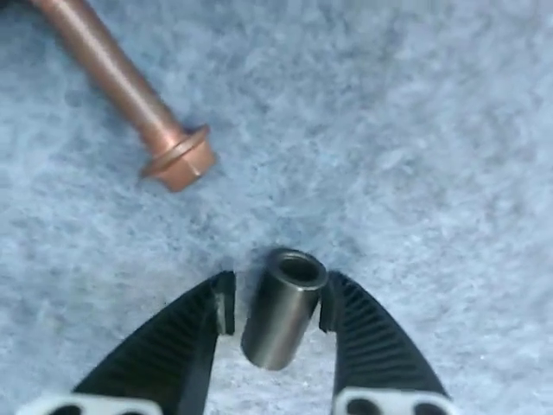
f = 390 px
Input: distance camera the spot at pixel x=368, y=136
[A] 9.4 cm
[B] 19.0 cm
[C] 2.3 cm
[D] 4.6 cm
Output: [A]
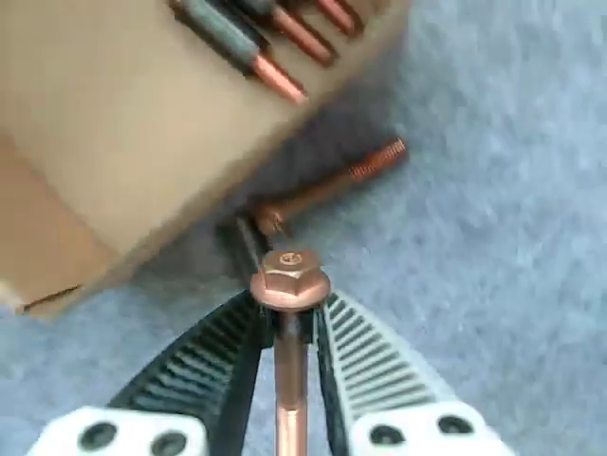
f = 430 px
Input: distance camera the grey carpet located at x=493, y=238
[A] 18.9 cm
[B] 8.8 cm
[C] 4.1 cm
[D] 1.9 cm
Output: [A]
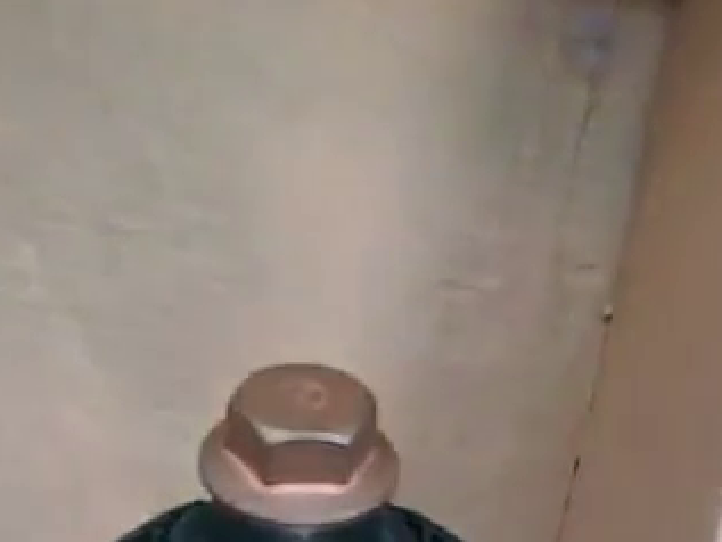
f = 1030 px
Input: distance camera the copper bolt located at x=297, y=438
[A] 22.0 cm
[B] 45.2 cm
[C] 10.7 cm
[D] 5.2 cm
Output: [C]
